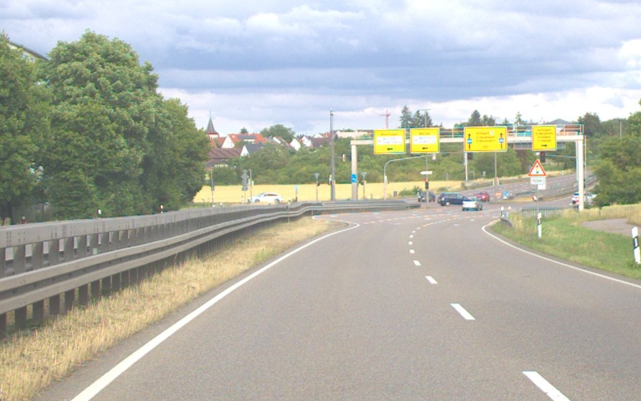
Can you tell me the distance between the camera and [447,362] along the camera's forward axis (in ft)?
62.0

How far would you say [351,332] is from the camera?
2308cm

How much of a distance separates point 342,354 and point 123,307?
245 inches

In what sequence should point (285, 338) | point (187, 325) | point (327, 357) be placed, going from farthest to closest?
point (187, 325) → point (285, 338) → point (327, 357)

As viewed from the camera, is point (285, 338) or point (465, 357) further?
point (285, 338)

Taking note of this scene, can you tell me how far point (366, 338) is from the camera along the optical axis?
21.9 meters

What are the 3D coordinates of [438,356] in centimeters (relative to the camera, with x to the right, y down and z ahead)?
(115, 150, 1975)

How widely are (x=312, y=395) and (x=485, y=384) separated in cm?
165

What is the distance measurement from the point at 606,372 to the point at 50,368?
4.84m

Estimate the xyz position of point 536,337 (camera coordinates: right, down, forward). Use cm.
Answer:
(240, 151, 2245)

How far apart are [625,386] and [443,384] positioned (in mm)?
1490

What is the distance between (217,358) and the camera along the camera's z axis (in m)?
19.1

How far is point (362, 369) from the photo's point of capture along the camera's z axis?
1809 centimetres

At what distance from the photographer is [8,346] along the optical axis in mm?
19315

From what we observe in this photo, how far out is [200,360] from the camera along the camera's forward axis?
1901 cm

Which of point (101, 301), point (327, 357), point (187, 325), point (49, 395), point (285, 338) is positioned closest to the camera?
point (49, 395)

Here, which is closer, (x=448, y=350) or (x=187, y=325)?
(x=448, y=350)

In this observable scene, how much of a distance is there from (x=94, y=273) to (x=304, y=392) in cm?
825

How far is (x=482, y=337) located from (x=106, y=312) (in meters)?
4.47

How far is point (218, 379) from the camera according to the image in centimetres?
1698

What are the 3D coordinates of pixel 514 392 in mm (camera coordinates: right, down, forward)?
(1517, 1494, 15882)

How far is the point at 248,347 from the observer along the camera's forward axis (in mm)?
20692
